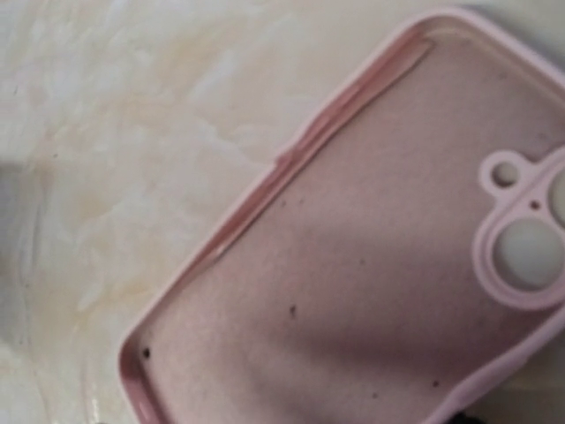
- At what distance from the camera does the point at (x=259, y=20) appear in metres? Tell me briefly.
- Approximately 0.144 m.
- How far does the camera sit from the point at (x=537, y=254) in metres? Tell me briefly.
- Depth: 0.093 m.
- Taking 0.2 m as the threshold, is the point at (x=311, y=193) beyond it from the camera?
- no
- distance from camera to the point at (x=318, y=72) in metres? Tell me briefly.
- Its depth is about 0.129 m.
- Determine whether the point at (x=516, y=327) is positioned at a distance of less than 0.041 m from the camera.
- no
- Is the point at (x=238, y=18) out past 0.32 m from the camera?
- no
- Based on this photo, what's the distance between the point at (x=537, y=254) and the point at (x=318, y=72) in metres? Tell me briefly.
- About 0.078 m, straight-line.
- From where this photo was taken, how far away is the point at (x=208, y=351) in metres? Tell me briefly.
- Maybe 0.127 m.
